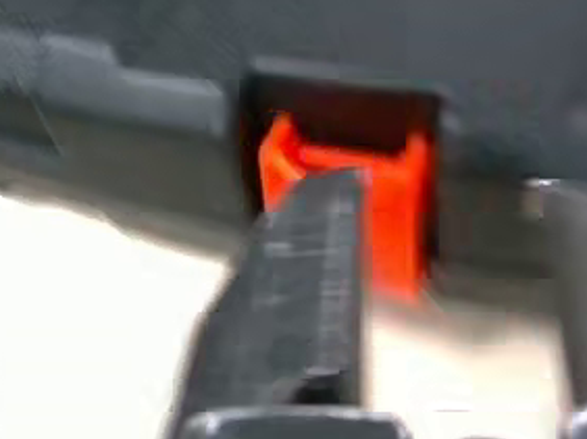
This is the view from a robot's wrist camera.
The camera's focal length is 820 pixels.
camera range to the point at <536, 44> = 138 mm.
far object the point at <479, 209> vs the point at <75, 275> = The point at <75, 275>.
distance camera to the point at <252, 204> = 161 mm.
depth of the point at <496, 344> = 166 mm.
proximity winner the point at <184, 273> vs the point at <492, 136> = The point at <492, 136>.
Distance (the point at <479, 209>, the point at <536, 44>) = 31 mm.
